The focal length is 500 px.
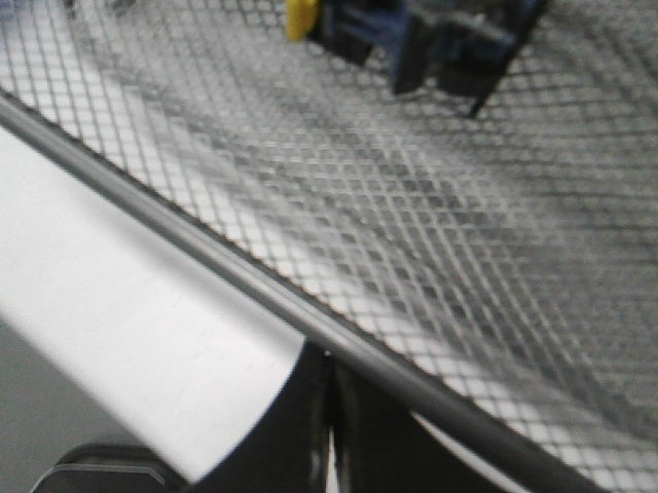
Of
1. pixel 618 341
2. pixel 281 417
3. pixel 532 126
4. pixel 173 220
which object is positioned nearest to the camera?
pixel 281 417

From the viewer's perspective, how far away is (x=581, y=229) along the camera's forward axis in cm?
20.0

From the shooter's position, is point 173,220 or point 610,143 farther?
point 610,143

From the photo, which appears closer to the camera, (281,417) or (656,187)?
(281,417)

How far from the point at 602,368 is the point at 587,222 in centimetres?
5.5

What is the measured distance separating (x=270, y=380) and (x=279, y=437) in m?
0.11

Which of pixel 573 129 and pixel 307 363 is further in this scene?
pixel 573 129

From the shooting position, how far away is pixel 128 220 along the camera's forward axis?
20.3 centimetres

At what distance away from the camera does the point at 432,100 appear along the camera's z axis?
21.5 cm

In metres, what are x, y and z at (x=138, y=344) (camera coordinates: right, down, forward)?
(-0.070, 0.041, 0.190)

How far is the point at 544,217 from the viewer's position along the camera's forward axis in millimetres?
202

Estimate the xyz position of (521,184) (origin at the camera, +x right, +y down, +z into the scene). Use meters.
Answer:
(0.079, -0.020, 0.205)

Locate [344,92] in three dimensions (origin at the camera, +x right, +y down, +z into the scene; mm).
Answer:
(8, -61, 220)

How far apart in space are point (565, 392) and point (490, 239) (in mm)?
61

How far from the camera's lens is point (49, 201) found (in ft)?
0.68

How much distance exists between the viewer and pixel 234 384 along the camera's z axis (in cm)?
18.4

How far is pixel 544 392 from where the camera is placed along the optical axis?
7.25 inches

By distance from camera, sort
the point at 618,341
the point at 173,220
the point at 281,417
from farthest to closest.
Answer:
the point at 618,341
the point at 173,220
the point at 281,417

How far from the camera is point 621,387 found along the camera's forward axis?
7.27 inches

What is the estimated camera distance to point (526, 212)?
0.20 metres

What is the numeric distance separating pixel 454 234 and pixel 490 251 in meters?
0.01

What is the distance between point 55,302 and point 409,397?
6.04 inches

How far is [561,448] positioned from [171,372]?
5.52 inches
